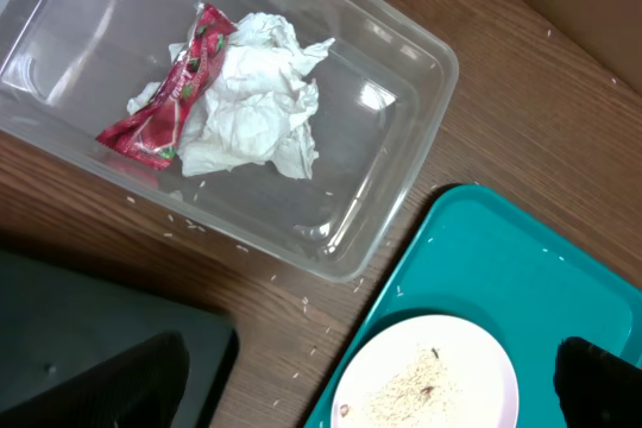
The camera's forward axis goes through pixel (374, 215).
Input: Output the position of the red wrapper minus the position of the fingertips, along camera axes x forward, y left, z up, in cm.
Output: (19.7, 17.4, 9.3)
